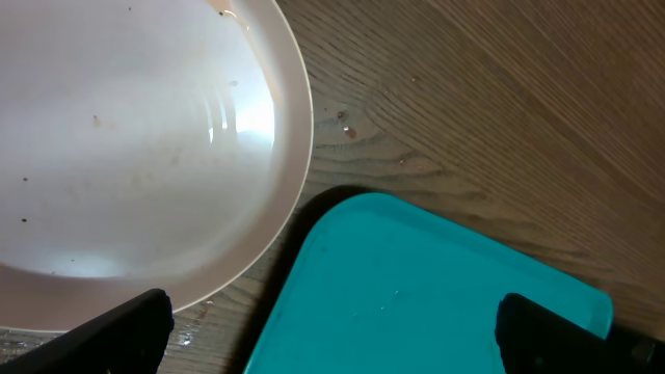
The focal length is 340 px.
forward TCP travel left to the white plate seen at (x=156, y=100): 10.0cm
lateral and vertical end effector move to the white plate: Left 8.9cm, up 3.8cm
